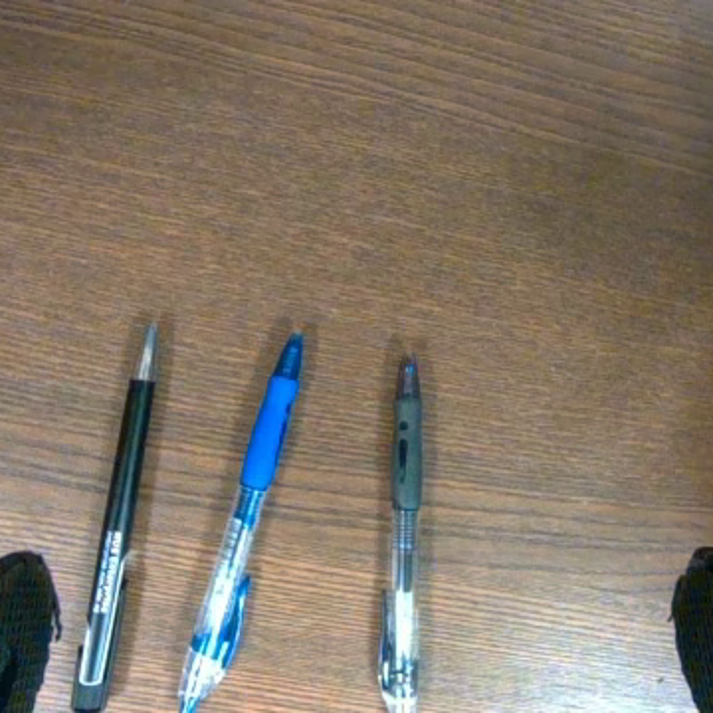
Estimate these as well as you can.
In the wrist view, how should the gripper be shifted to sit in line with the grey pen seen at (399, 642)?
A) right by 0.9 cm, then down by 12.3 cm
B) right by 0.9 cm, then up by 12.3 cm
A
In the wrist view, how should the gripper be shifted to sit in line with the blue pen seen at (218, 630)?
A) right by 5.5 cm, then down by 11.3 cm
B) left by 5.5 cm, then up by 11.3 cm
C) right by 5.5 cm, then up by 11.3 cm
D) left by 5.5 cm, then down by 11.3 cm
D
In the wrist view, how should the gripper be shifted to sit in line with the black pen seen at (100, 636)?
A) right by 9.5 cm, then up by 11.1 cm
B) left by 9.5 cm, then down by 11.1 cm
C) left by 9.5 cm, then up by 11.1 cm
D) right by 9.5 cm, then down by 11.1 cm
B
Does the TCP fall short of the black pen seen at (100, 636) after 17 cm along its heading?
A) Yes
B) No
B
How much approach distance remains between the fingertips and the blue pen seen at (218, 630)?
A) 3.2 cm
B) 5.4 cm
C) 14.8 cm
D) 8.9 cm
D
